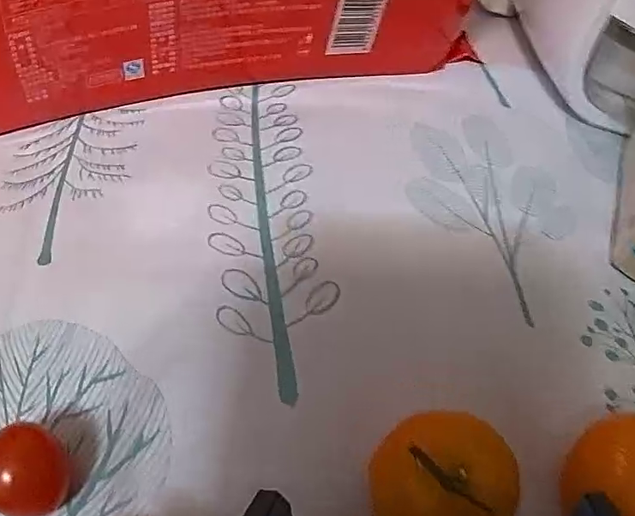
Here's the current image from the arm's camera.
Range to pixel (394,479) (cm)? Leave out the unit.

11.6

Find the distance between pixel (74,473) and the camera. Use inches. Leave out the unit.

5.3

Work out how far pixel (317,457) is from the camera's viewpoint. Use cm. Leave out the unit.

14.3

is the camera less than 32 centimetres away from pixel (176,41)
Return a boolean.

true

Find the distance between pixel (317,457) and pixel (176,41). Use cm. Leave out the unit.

17.7

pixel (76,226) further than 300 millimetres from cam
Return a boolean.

false

